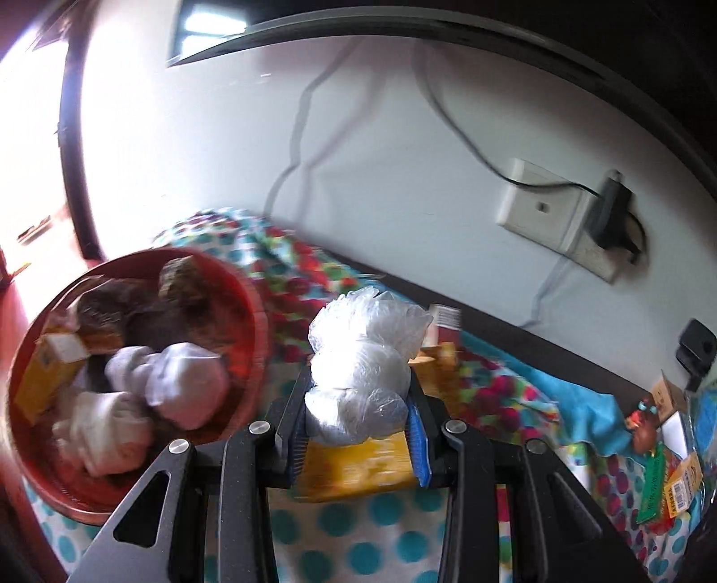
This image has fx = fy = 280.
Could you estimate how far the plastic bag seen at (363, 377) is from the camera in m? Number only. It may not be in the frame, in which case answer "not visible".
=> 0.098
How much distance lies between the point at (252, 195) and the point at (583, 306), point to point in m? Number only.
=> 0.541
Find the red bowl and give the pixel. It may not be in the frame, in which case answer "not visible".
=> (250, 310)
